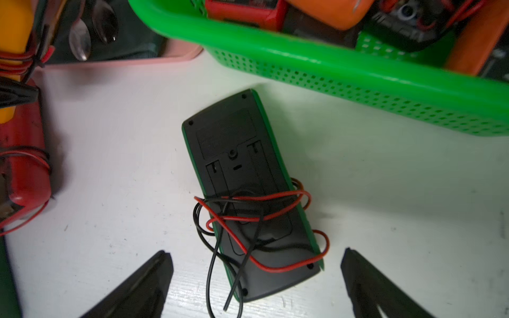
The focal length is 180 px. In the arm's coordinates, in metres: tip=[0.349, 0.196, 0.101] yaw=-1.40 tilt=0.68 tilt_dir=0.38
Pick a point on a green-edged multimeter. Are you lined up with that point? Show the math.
Green-edged multimeter: pixel (241, 164)
Where the gripper would land if lowered vertically: (267, 236)
Offset right in the image ≈ -0.024 m
Offset up in the image ≈ 0.058 m
Image right, in the arm's axes = (cos(yaw), sin(yaw)) = (cos(-1.40), sin(-1.40)) = (0.170, -0.985)
Image up, in the arm's axes = (-sin(yaw), cos(yaw)) = (0.985, 0.170)
Move = offset right · image right + offset up · image up = -0.024 · (0.170, -0.985) + 0.058 · (0.985, 0.170) = (0.053, 0.034) m
New position = tip + move = (0.349, 0.196) + (0.053, 0.034) = (0.402, 0.230) m
Distance to move = √(0.053² + 0.034²) = 0.063 m
Lined up (within 0.02 m)? 0.063 ≥ 0.02, so no
